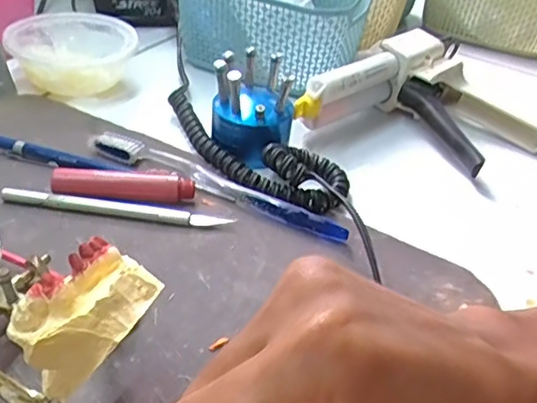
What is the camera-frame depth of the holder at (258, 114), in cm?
41.0
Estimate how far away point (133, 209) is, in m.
0.345
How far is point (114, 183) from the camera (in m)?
0.352
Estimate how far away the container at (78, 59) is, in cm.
48.7
